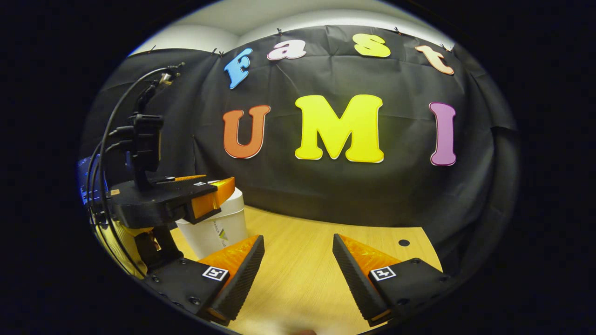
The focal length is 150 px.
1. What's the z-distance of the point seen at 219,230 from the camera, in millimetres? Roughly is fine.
312
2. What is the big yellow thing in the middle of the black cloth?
A letter M
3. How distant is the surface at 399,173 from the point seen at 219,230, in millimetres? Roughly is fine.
640
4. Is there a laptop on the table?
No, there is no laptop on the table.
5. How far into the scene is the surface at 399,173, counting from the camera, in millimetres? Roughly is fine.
494
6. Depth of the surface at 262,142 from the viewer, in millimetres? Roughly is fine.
667
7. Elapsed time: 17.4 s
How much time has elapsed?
17.4 s
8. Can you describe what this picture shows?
A fisheye view of a wooden tabletop with black and orange gripper jaws, a second robotic gripper by a white container, and colorful letters on a black cloth behind.
